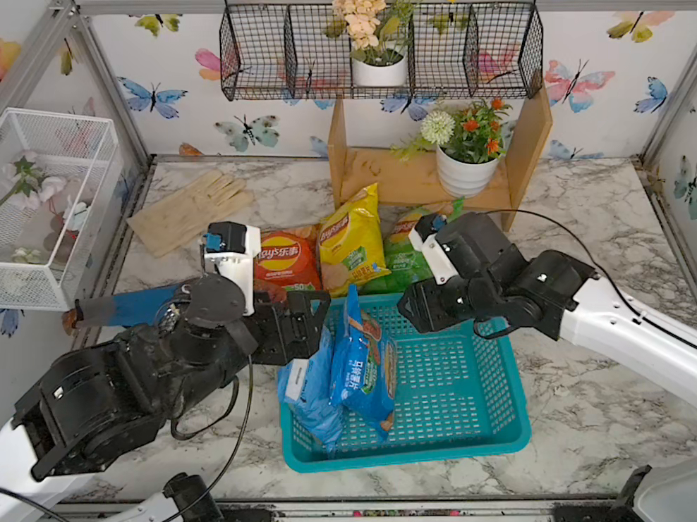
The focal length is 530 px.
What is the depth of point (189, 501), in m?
0.659
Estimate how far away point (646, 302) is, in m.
1.002
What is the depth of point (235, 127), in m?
1.207
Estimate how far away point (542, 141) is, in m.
0.906
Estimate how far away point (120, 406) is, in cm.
39.3
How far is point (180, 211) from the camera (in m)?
1.136
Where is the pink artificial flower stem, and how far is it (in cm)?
(30, 185), 76.1 cm
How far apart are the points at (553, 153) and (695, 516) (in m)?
0.815
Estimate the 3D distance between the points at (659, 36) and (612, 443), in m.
0.753
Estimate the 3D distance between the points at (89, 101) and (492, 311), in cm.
90.3
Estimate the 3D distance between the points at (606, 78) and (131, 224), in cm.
103.3
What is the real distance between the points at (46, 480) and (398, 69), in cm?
75.9
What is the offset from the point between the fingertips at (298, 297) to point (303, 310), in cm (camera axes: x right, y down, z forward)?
1.9, -0.3, -9.5
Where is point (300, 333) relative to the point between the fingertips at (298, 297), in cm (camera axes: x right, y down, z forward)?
1.6, 2.0, -9.4
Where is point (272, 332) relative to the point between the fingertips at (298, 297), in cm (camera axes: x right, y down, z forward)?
-1.0, 1.6, -10.7
